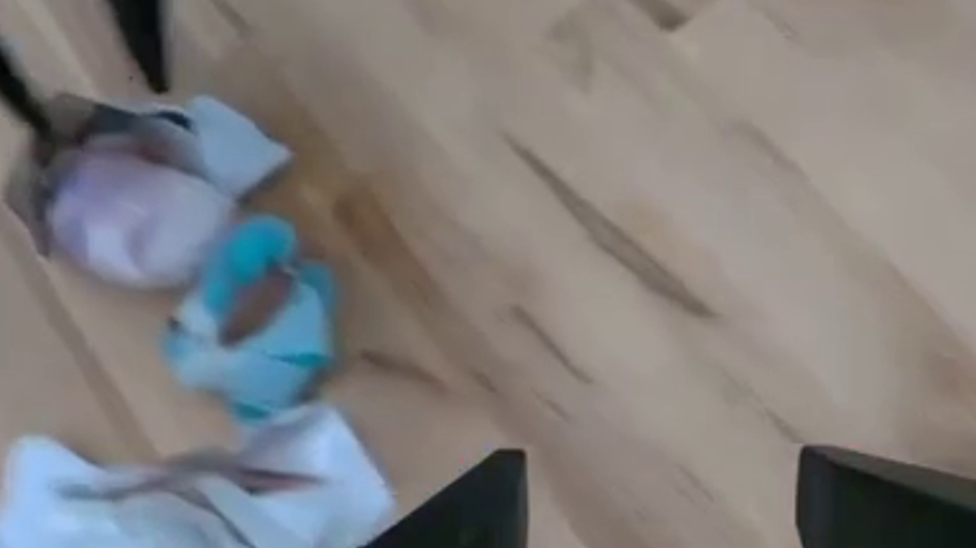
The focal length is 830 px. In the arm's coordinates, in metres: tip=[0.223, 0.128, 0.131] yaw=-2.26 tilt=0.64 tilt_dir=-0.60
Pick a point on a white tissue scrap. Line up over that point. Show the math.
White tissue scrap: at (174, 523)
Where the gripper would land: (652, 532)
Error right in the picture ≈ -0.138 m
Error up in the picture ≈ 0.001 m
Picture right, in the arm's axes = (cos(yaw), sin(yaw)) = (cos(-2.26), sin(-2.26)) = (-0.636, -0.772)
Picture up, in the arm's axes = (-sin(yaw), cos(yaw)) = (0.772, -0.636)
Move = error right * picture right + error up * picture up = -0.138 * (-0.636, -0.772) + 0.001 * (0.772, -0.636) = (0.089, 0.106) m
Target = tip + move = (0.223, 0.128) + (0.089, 0.106) = (0.312, 0.234) m
Length of the move = sqrt(0.089^2 + 0.106^2) = 0.138 m
Lined up before the move (within 0.02 m)? 0.138 >= 0.02, so no
